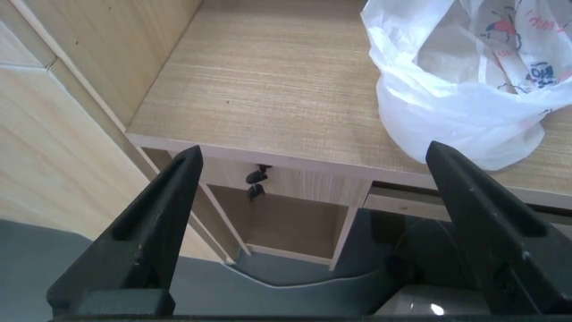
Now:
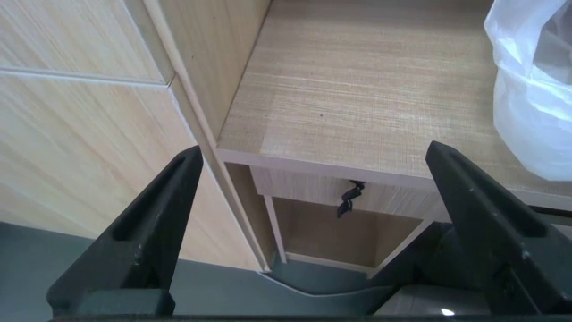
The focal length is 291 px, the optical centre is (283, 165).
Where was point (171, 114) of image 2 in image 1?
[63, 97]
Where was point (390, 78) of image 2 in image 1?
[301, 67]
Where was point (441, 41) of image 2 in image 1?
[358, 33]
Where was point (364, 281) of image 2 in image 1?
[326, 272]
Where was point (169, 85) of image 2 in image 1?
[48, 68]
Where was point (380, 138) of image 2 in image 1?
[278, 122]
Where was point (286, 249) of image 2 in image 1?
[246, 241]
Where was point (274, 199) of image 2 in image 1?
[209, 186]
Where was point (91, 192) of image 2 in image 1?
[34, 179]
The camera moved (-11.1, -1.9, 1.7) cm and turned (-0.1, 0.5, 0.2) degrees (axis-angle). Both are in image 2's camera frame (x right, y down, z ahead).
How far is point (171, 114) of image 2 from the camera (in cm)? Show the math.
Same point in image 1: (63, 97)
Lens distortion: small
With the camera's turn undone = (63, 97) rotated by (0.1, -0.5, -0.2) degrees = (59, 97)
Disparity in x = 59 - 171 = -112 px
Pixels from centre = 59 - 283 = -224 px
Depth = (focal length · move right - pixels from centre · move ahead) / disparity = (291 · (-11.1) - (-224) · 1.7) / (-112) = (-3230.1 - (-380.8)) / (-112) = -2849.3 / (-112) = 25.4 cm
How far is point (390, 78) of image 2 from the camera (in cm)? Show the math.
Same point in image 1: (301, 67)
Lens distortion: small
With the camera's turn undone = (301, 67) rotated by (0.1, -0.5, -0.2) degrees = (298, 66)
Disparity in x = 298 - 390 = -92 px
Pixels from centre = 298 - 283 = 15 px
Depth = (focal length · move right - pixels from centre · move ahead) / disparity = (291 · (-11.1) - 15 · 1.7) / (-92) = (-3230.1 - 25.5) / (-92) = -3255.6 / (-92) = 35.4 cm
